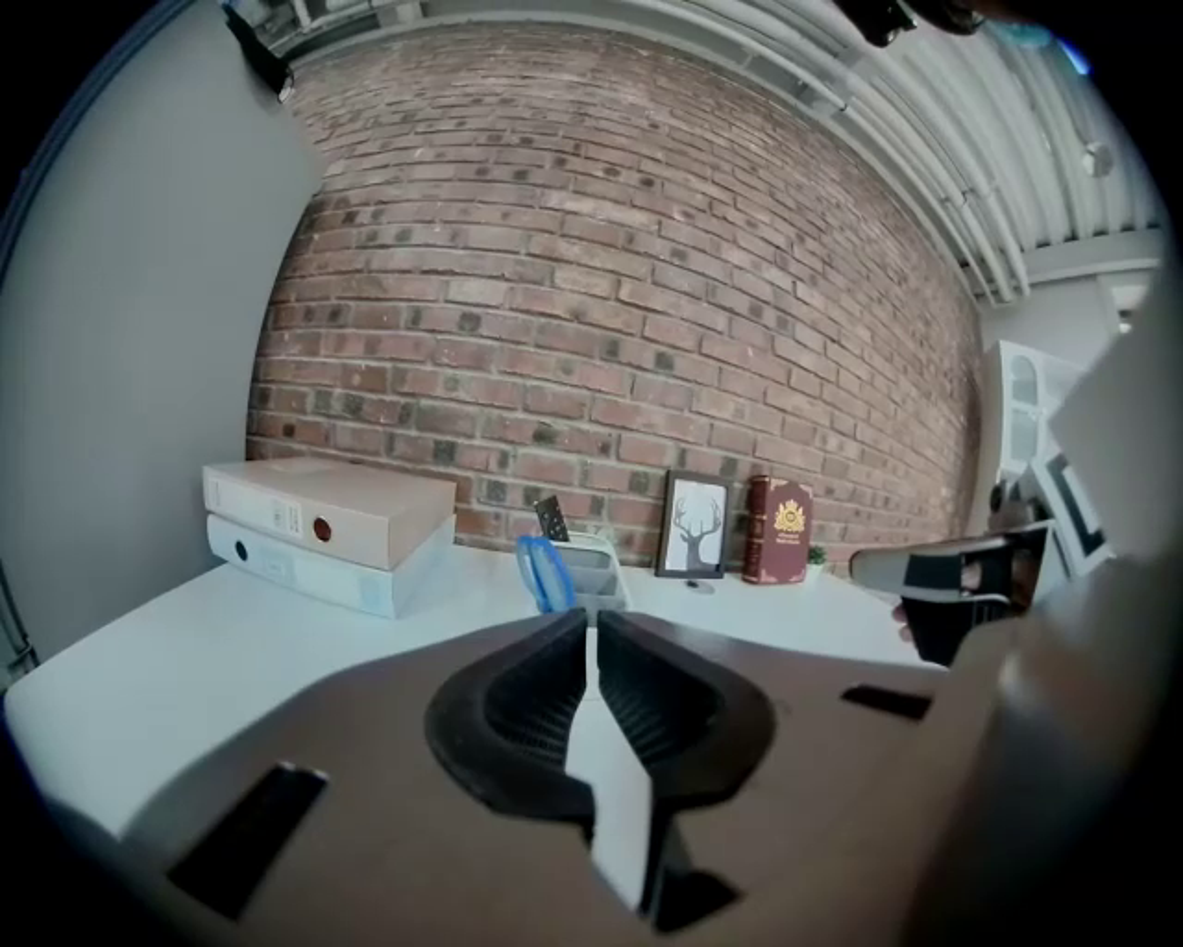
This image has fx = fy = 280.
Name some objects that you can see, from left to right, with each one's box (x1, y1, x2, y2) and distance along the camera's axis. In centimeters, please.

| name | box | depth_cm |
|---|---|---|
| white desk organizer | [555, 531, 632, 625] | 33.0 |
| framed deer picture | [656, 470, 730, 579] | 53.0 |
| dark red book | [743, 475, 813, 584] | 51.9 |

